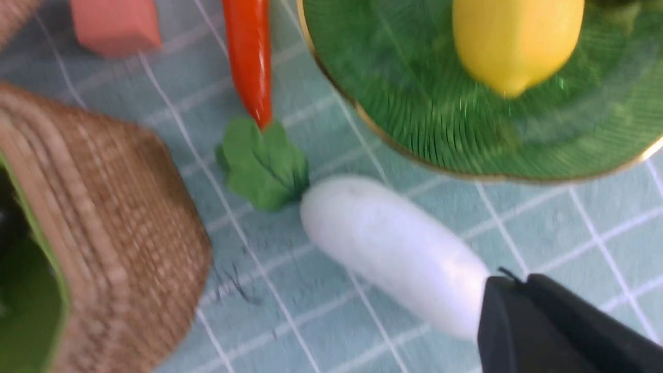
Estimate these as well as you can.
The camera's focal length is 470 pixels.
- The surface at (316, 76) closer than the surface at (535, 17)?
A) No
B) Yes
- A
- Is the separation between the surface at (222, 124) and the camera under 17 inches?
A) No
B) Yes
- B
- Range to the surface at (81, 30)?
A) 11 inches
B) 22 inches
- A
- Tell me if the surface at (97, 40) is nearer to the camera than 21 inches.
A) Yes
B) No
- A
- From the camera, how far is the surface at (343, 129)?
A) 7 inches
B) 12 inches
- B
